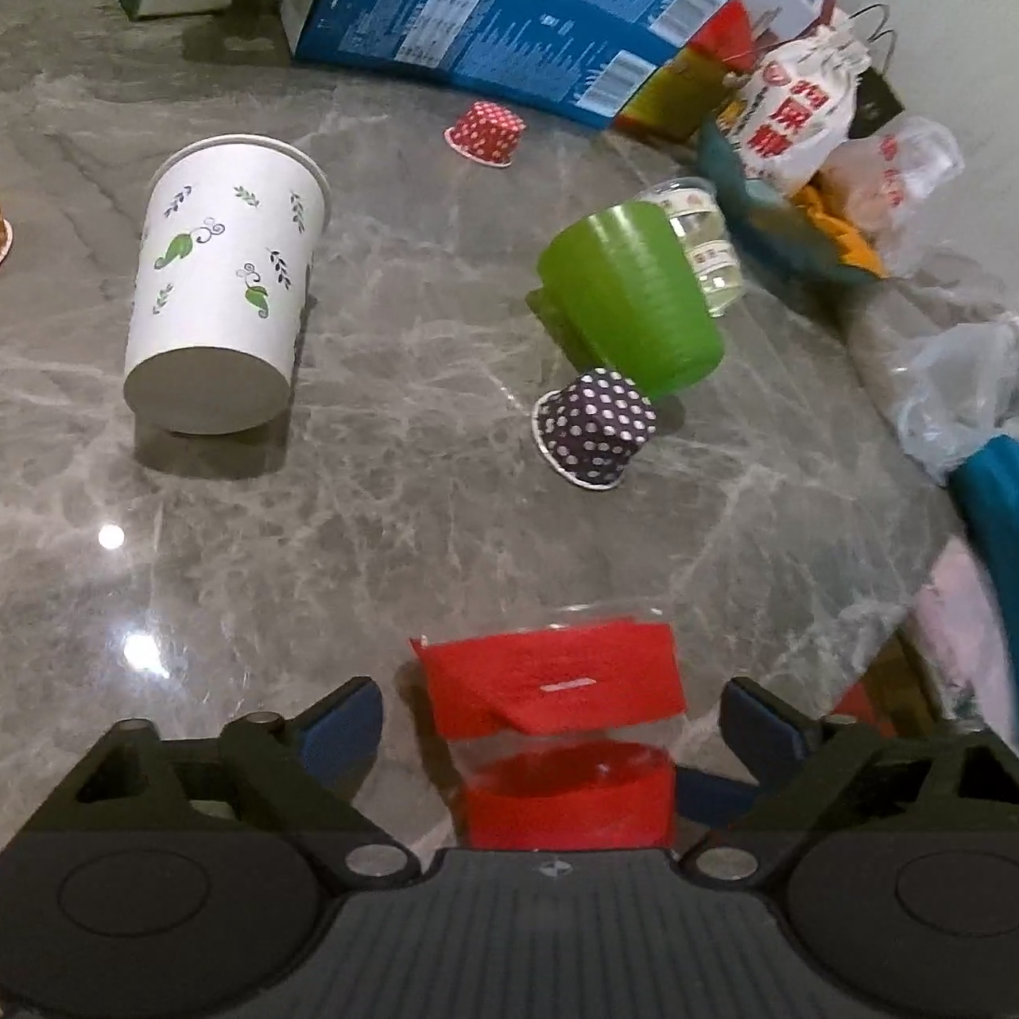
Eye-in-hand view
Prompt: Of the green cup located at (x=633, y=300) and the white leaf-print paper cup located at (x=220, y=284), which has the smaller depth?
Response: the white leaf-print paper cup

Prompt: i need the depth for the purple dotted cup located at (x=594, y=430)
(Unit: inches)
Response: roughly 9 in

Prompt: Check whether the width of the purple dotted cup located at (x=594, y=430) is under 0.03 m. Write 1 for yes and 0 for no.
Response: 0

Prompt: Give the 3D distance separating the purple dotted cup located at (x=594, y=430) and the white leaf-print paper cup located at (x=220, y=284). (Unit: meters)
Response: roughly 0.15 m

